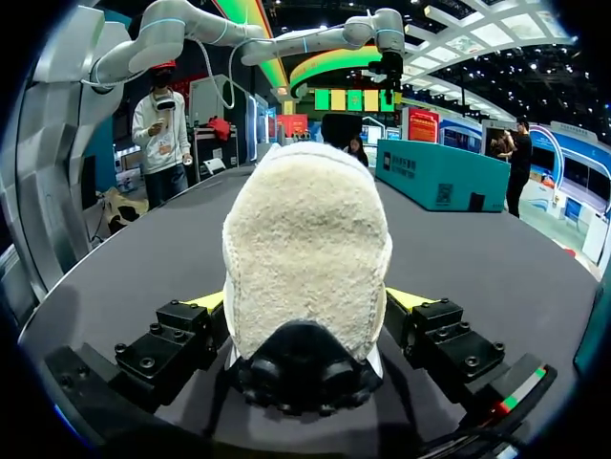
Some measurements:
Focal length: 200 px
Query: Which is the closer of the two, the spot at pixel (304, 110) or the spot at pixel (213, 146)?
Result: spot at pixel (213, 146)
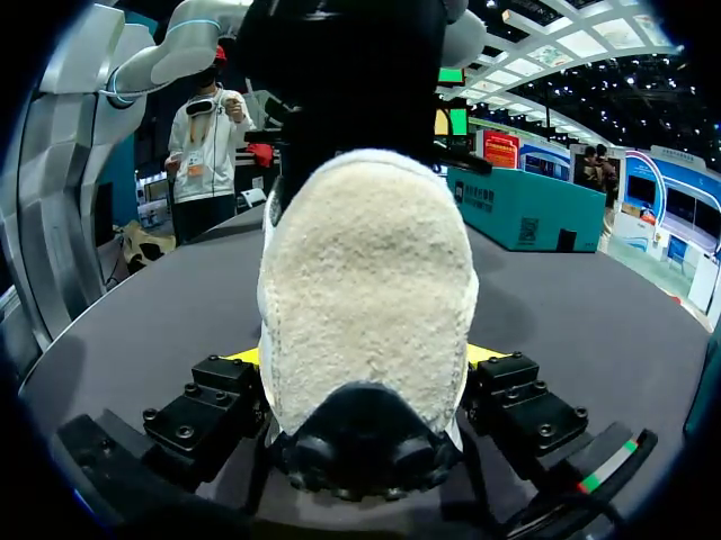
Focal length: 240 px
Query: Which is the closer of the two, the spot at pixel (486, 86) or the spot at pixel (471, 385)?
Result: spot at pixel (471, 385)
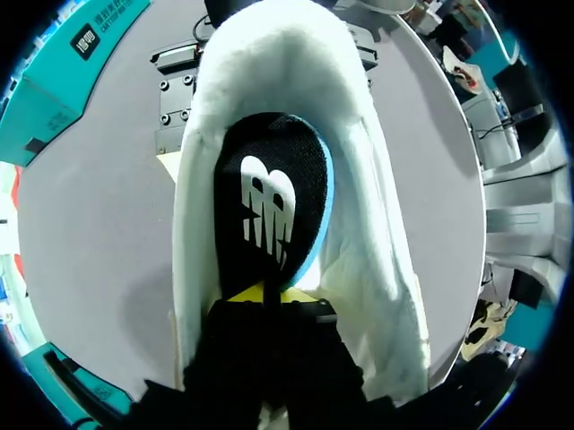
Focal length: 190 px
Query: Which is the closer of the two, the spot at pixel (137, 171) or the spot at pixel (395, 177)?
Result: spot at pixel (137, 171)
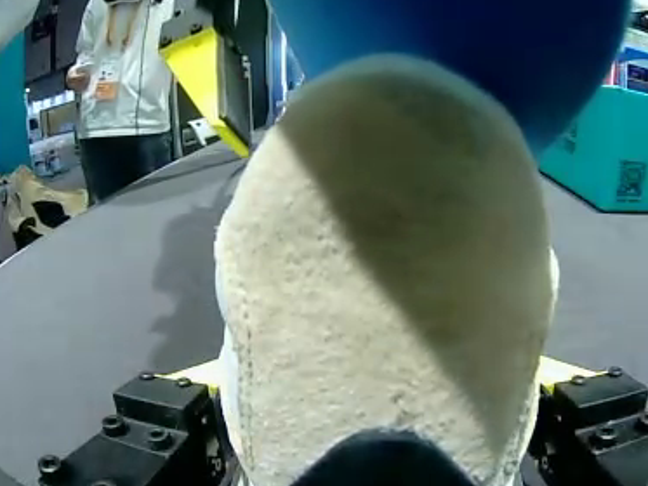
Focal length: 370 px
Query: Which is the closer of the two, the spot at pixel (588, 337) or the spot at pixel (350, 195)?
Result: spot at pixel (350, 195)
